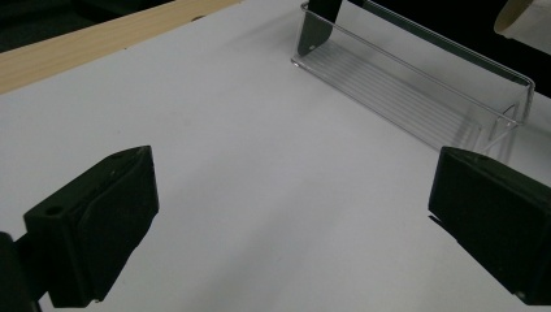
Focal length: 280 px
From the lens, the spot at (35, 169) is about 23 cm away.
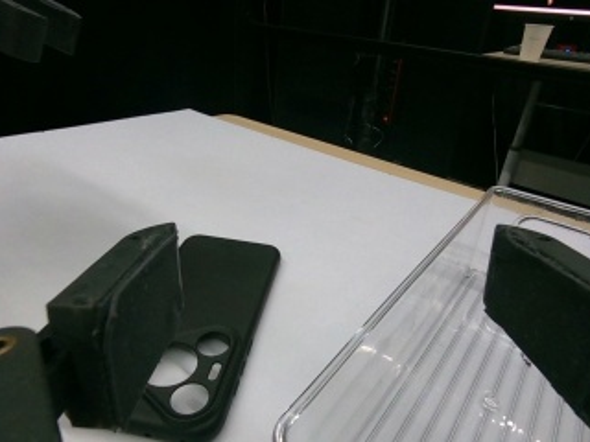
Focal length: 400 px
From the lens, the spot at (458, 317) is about 27 cm away.
